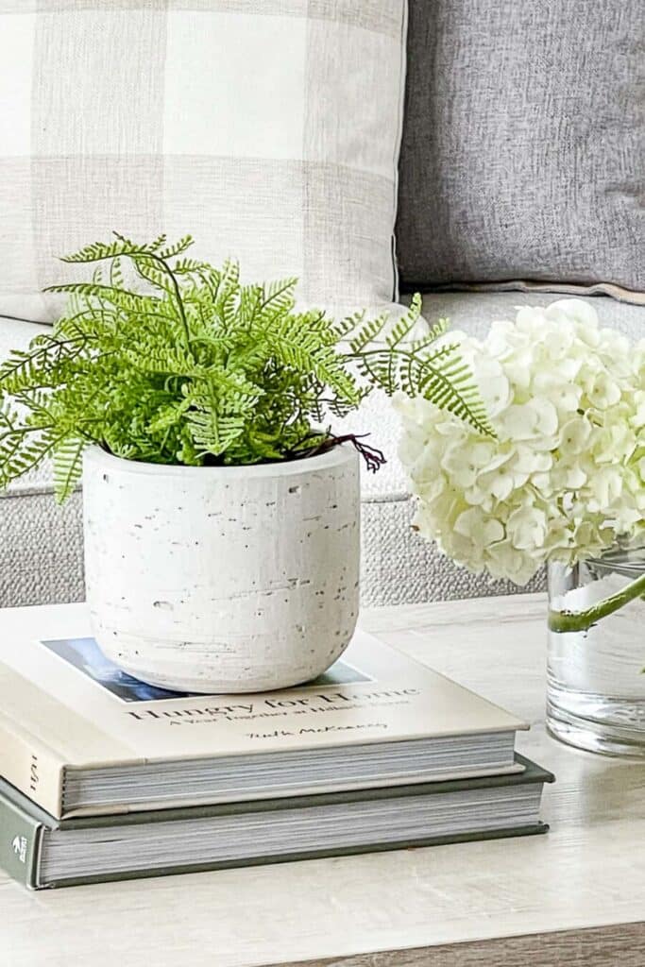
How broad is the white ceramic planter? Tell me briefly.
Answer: About 0.5 ft.
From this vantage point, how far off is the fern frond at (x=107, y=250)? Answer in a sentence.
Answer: It's roughly 4.1 ft from the lens.
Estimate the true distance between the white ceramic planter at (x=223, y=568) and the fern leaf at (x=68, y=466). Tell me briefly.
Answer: Roughly 0.3 ft.
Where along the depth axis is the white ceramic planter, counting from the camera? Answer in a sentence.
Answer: Its depth is about 4.1 ft.
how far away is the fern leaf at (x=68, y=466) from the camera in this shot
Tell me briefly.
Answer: Close to 4.2 ft.
